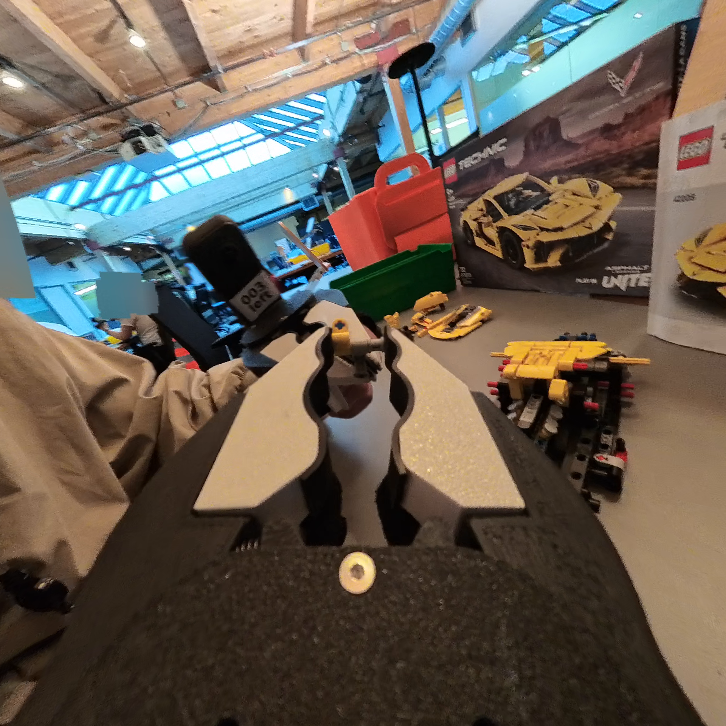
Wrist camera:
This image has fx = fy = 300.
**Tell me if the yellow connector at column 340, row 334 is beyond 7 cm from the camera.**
yes

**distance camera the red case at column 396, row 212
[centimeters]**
Around 83 cm.

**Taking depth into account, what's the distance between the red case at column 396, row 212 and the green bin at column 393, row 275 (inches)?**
The distance is about 11 in.

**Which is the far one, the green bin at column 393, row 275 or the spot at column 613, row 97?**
Farther: the green bin at column 393, row 275

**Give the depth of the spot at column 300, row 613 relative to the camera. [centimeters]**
About 5 cm.

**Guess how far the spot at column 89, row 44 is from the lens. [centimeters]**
Depth: 311 cm.

